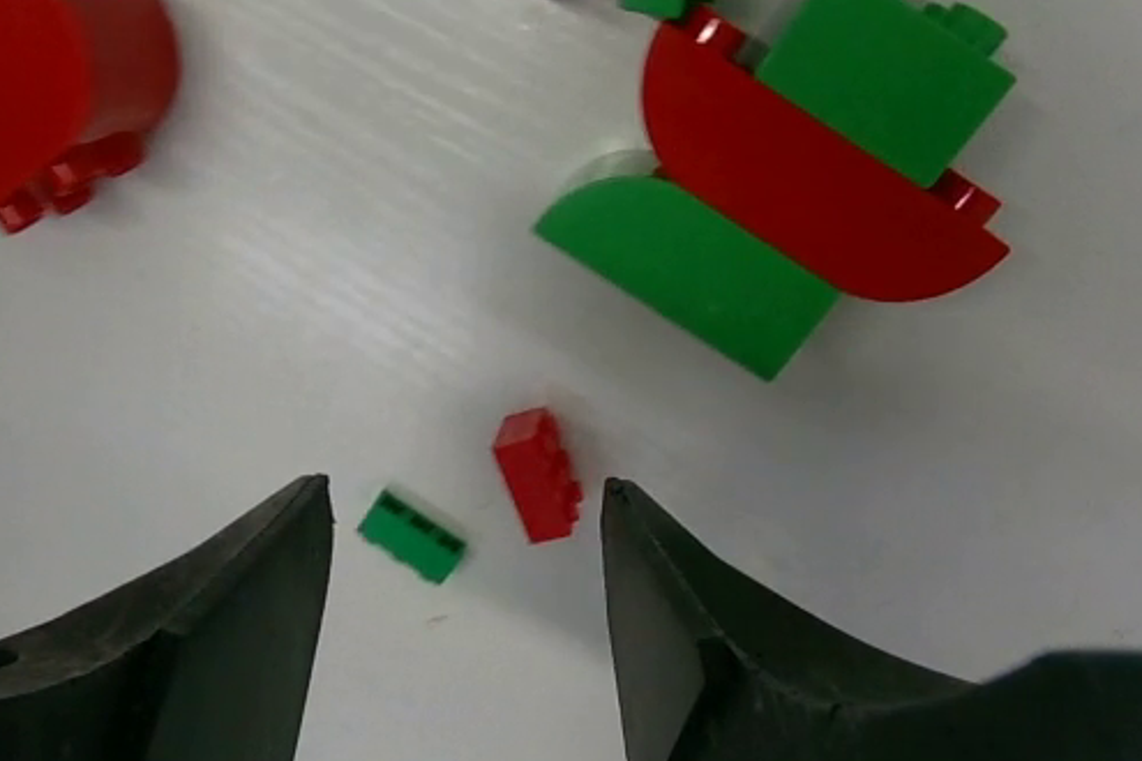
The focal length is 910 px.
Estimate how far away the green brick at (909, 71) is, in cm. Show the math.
Actual size ≈ 3.1 cm
Edge pixels: (806, 3), (983, 121)
Size in the image = √((983 − 806)² + (121 − 3)²) = 213 px
Distance = focal length × actual size / size in the image = 910 × 3.1 / 213 = 13.2 cm
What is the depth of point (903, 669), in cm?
7.5
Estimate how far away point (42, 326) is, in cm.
21.3
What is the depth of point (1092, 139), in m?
0.155
